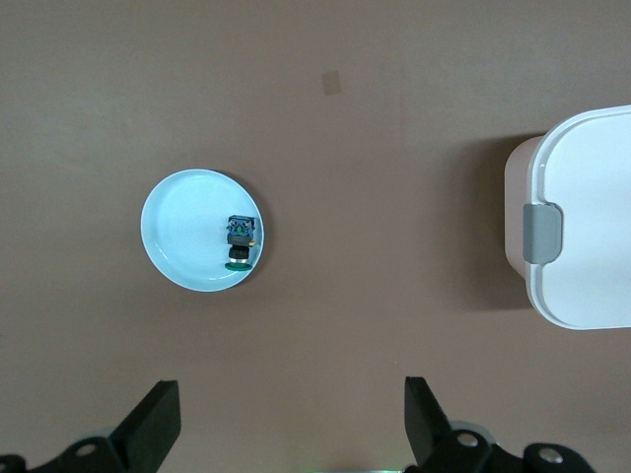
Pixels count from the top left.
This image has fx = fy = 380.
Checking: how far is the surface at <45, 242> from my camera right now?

60.5cm

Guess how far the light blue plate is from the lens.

58.1cm

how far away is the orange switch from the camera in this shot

The camera can't see the orange switch from here.

